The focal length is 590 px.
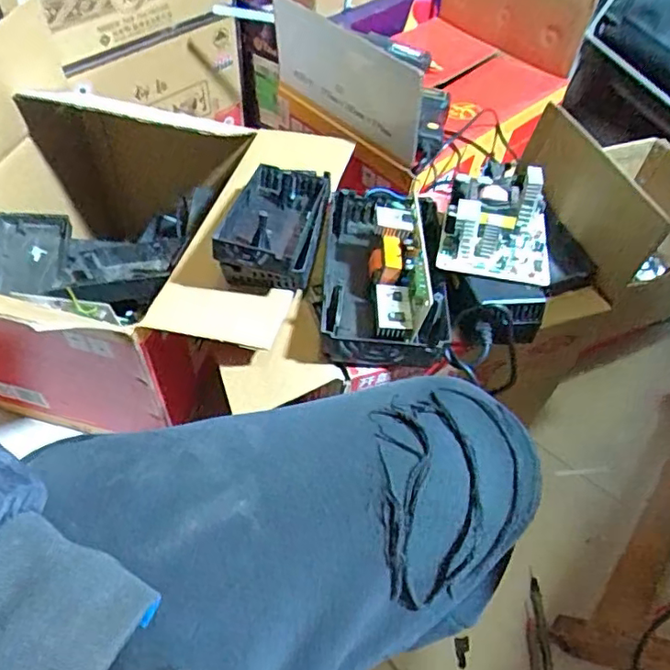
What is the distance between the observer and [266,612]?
0.934 feet

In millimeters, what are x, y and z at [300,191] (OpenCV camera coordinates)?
(-40, -165, 675)

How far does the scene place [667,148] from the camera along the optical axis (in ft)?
3.061

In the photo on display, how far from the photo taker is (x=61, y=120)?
0.802 metres

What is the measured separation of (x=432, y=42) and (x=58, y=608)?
39.76 inches

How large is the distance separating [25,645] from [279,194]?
54.3 centimetres

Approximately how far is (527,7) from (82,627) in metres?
0.957

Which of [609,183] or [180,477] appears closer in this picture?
[180,477]

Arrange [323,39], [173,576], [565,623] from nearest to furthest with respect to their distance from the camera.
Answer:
[173,576] → [565,623] → [323,39]

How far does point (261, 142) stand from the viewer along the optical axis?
2.702 ft

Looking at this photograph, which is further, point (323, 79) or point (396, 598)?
point (323, 79)

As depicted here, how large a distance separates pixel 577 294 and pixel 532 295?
0.373ft

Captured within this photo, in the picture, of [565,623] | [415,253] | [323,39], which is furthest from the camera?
[323,39]

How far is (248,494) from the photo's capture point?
297 millimetres

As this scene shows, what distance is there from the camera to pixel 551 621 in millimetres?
686

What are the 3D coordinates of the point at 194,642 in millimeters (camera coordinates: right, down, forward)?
(-66, 145, 277)

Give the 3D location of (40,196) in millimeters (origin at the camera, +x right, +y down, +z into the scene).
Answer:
(-418, -196, 836)

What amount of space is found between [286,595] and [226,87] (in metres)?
0.954

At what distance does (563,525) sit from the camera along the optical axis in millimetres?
794

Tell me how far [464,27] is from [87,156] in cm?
63.6

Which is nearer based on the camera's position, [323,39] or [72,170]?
[323,39]

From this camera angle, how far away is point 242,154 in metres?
0.841

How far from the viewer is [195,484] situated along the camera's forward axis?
303mm
